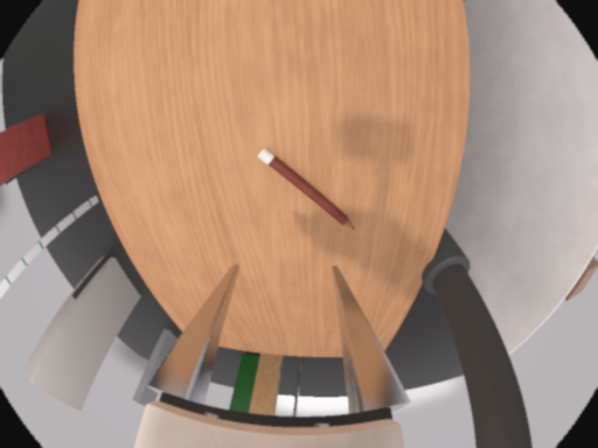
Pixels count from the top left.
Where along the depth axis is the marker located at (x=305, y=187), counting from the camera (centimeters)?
22.9

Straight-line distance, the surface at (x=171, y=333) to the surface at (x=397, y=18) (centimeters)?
291.7

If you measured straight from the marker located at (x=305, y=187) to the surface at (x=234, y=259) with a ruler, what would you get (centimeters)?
16.8

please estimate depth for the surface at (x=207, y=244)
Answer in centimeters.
30.4

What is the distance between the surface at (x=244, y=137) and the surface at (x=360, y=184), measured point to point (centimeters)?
14.2

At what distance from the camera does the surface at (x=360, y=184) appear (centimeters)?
23.5

